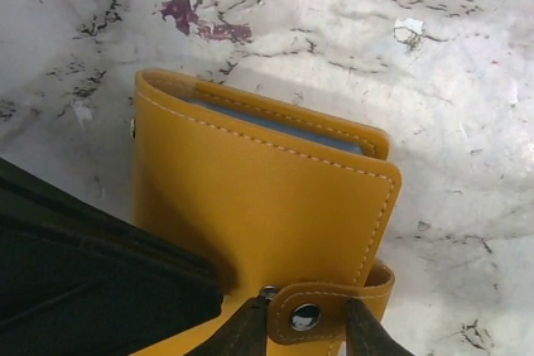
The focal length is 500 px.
Prompt: Current distance from fingertips to the card holder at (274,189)?
(a) 0.107 m
(b) 0.039 m
(c) 0.065 m
(d) 0.024 m
Response: (b) 0.039 m

